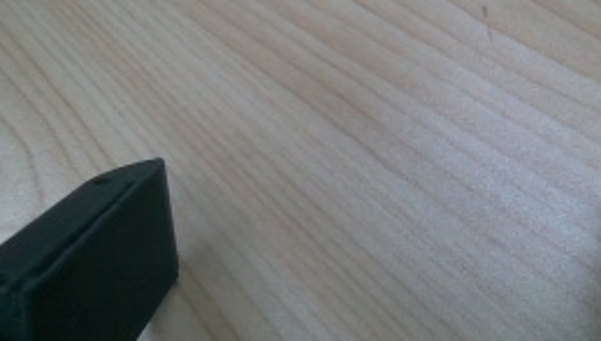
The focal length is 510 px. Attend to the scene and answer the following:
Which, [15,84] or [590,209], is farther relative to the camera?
[15,84]

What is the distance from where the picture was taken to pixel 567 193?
9.6 centimetres

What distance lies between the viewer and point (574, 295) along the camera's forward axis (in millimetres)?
87

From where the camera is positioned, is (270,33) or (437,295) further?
(270,33)

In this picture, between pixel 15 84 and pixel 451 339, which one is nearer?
pixel 451 339

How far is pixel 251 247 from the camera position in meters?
0.098

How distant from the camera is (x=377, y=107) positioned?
0.109 m

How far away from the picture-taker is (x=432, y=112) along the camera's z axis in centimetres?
10.7

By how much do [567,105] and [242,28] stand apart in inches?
3.05

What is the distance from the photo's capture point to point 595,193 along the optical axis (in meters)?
0.095

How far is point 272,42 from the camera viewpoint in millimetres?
120

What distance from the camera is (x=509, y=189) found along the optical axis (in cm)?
9.8

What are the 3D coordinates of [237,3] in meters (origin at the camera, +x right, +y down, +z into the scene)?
(-0.015, -0.042, 0.126)

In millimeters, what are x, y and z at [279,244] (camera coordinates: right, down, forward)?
(-4, 14, 97)

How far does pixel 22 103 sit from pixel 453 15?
100 millimetres

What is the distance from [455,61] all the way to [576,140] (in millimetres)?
32

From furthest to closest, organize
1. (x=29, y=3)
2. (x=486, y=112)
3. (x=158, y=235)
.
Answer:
(x=29, y=3) > (x=486, y=112) > (x=158, y=235)

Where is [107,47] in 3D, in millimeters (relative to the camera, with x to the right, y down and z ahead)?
(-44, -29, 123)

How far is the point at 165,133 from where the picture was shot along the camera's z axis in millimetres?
110

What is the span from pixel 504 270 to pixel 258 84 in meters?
0.065

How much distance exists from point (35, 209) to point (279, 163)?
4.9 cm

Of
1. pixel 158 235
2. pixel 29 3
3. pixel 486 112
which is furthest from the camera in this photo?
pixel 29 3
